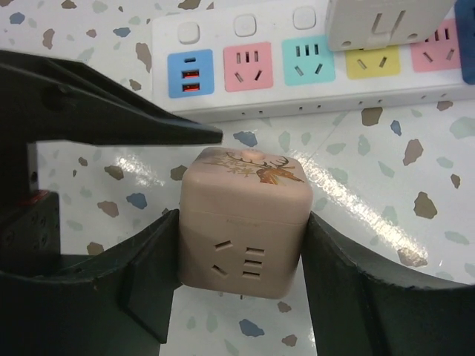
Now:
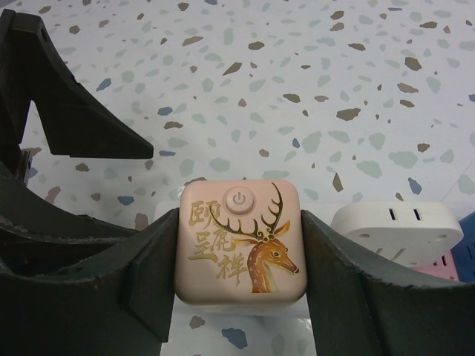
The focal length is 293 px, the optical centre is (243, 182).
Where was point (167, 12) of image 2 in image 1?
out of view
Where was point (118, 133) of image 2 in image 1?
moved
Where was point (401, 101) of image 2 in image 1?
out of view
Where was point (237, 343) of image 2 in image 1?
[248, 142]
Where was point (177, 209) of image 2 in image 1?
on the gripper
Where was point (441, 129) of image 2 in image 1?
out of view
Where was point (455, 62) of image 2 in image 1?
out of view
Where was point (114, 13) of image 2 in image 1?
out of view
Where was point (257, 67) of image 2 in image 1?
out of view
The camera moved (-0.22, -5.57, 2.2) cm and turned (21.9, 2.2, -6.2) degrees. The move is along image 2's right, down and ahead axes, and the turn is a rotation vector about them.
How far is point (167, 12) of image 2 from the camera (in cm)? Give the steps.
Same point in image 1: out of view, so can't triangulate
Depth by eye ≈ 38.6 cm
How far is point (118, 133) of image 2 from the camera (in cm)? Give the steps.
Same point in image 1: it moved, so can't triangulate
Depth by eye ≈ 22.4 cm
